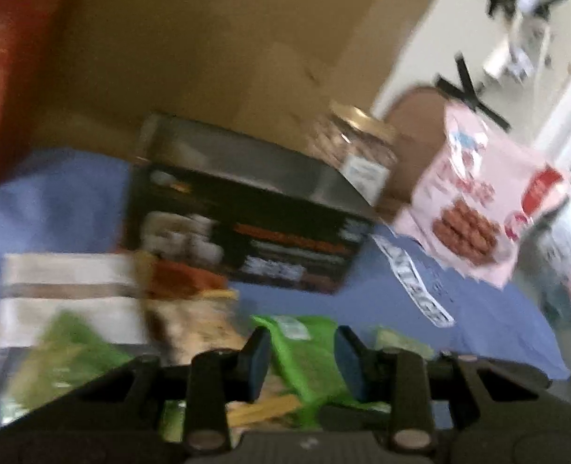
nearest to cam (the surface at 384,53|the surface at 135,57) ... surface at 135,57
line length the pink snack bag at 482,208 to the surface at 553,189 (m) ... 0.138
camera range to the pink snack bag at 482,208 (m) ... 0.456
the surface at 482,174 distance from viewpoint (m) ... 0.449
